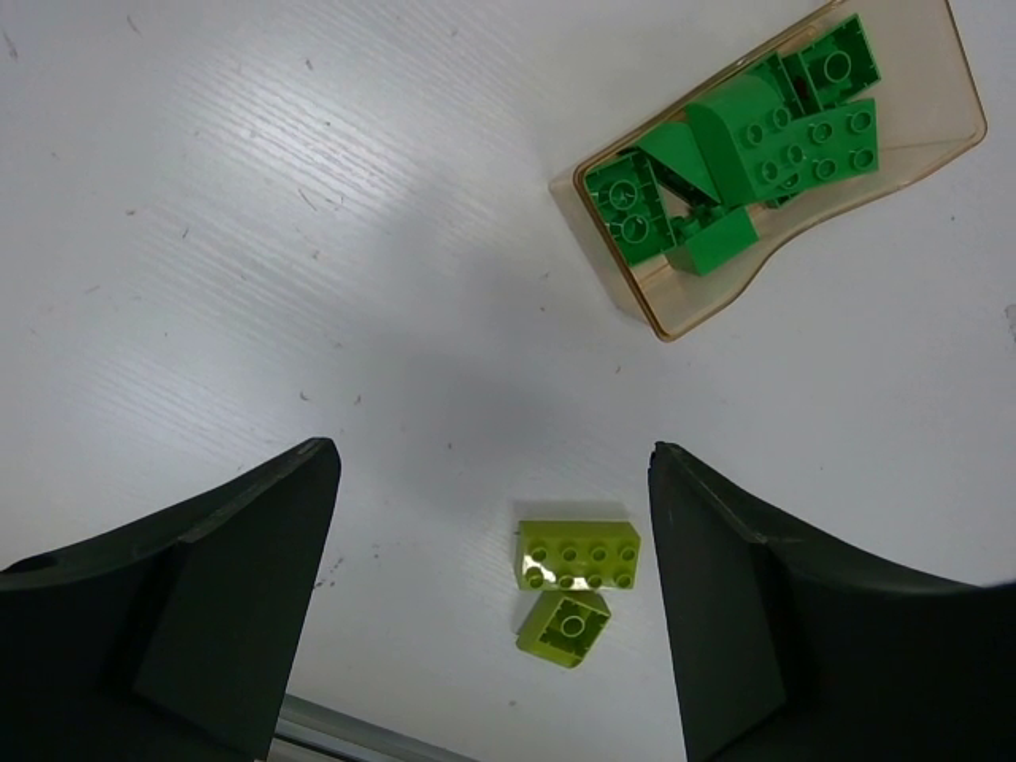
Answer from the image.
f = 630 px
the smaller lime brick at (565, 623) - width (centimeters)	3.7
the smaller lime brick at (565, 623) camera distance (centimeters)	34.0
